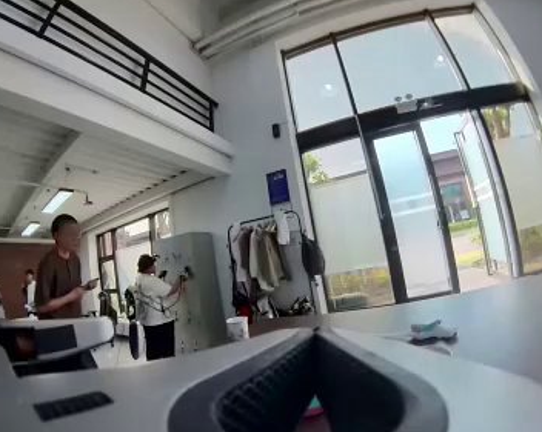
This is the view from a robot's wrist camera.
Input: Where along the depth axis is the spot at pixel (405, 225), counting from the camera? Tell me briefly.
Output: 8.2 feet from the camera.
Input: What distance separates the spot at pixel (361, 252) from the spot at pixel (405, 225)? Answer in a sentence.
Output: It comes to 2.2 feet.
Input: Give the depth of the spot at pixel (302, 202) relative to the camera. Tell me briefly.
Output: Maybe 9.5 feet.
